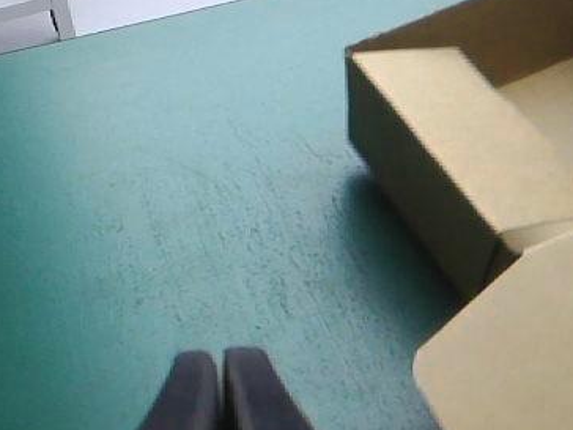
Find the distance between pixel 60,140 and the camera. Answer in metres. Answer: ~0.697 metres
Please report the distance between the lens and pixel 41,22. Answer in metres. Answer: ~2.318 metres
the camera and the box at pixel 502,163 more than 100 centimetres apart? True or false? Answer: false
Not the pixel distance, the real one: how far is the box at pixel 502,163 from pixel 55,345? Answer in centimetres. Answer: ~33.1 centimetres
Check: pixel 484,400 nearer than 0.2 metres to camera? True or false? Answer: false
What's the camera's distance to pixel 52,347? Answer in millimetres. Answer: ~543 millimetres
